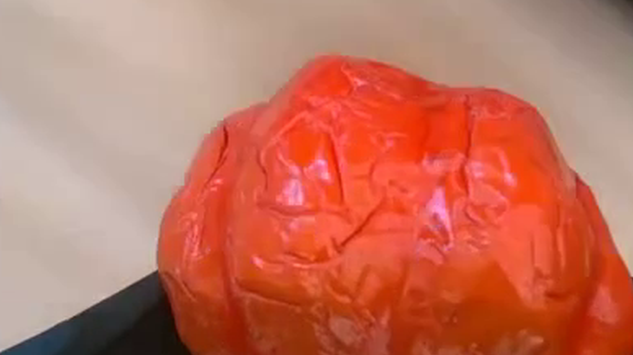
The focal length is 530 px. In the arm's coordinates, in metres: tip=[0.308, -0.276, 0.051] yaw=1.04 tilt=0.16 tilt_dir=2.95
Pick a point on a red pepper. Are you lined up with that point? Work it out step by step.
Red pepper: pixel (389, 261)
Where the gripper would land: (387, 273)
Gap right in the image ≈ -0.001 m
Gap up in the image ≈ 0.018 m
Image right, in the arm's axes = (cos(yaw), sin(yaw)) = (cos(1.04), sin(1.04)) = (0.506, 0.862)
Image up, in the arm's axes = (-sin(yaw), cos(yaw)) = (-0.862, 0.506)
Move = gap right * image right + gap up * image up = -0.001 * (0.506, 0.862) + 0.018 * (-0.862, 0.506) = (-0.016, 0.008) m
New position = tip + move = (0.308, -0.276) + (-0.016, 0.008) = (0.292, -0.268) m
Length of the move = sqrt((-0.016)^2 + 0.008^2) = 0.018 m
Lined up (within 0.02 m)? 0.018 < 0.02, so yes
